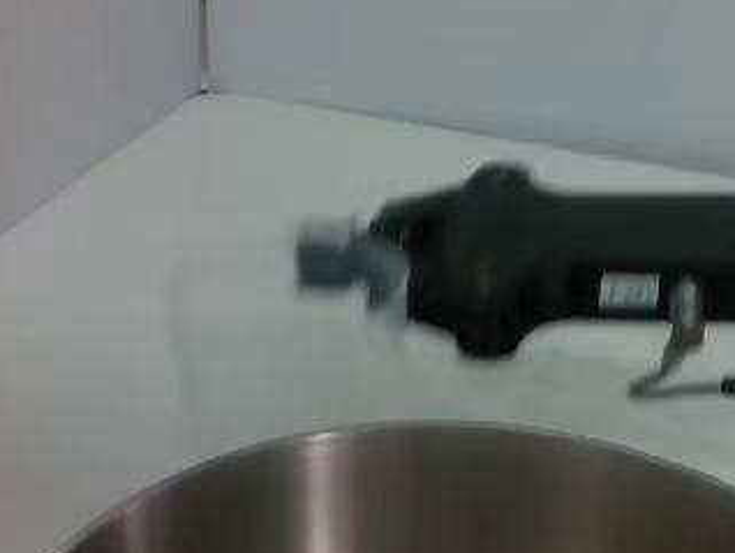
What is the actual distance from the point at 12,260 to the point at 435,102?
27.1 centimetres

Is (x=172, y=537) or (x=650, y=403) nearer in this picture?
(x=172, y=537)

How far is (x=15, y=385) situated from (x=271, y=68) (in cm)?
32.7

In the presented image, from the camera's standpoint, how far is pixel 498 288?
1.370ft

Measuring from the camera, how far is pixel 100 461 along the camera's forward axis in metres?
0.506

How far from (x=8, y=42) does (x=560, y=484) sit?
36.9cm

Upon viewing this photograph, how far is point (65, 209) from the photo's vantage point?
685 mm

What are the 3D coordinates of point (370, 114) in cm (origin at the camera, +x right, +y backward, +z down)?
(0.2, -81.3, -9.3)

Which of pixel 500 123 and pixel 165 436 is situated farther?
pixel 500 123

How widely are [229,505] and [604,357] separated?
0.266 meters

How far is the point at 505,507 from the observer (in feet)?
1.223

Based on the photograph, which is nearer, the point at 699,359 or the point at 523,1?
the point at 699,359

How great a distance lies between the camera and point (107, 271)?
631mm

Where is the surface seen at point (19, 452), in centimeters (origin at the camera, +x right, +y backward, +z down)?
(-12.5, -51.0, 6.3)

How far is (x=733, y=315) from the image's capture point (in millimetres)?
413

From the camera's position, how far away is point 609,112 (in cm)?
76.9

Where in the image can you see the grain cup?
(333, 257)

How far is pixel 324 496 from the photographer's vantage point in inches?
14.46
